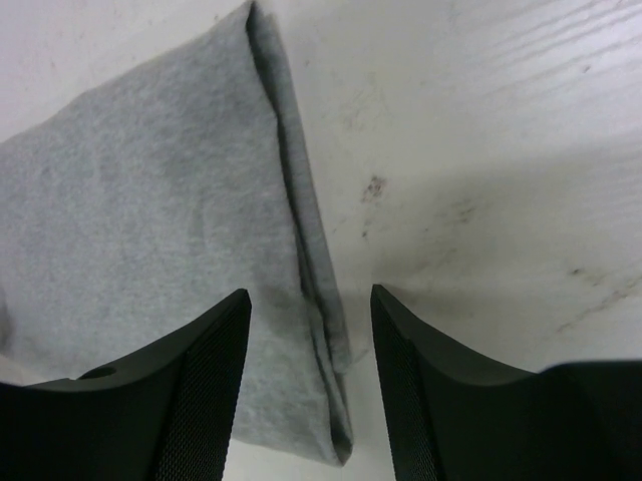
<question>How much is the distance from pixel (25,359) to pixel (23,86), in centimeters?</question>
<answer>24.9</answer>
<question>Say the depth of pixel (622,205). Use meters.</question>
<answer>0.104</answer>
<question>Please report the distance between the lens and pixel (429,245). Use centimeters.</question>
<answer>13.5</answer>
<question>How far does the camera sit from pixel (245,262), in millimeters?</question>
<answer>181</answer>
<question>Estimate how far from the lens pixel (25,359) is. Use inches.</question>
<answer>14.2</answer>
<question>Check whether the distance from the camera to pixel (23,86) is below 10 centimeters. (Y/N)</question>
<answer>N</answer>
